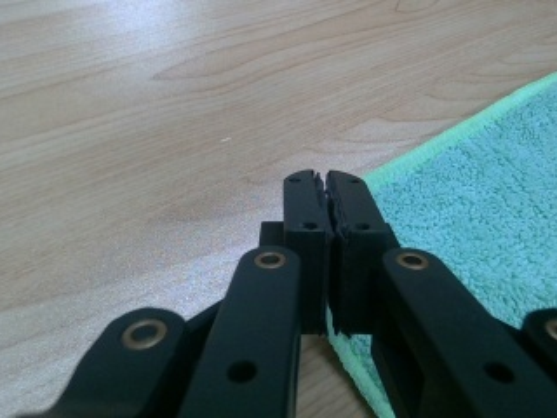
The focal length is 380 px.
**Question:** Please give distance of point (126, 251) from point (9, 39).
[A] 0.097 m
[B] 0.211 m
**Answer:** [A]

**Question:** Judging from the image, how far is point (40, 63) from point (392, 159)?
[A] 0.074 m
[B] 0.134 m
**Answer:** [B]

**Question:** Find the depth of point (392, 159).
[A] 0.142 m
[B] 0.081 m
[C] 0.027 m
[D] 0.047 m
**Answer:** [A]

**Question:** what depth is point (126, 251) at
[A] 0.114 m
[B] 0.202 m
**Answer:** [A]

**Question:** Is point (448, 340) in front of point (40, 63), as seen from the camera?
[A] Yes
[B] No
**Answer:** [A]

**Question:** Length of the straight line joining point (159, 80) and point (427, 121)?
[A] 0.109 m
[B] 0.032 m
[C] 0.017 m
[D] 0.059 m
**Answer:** [A]

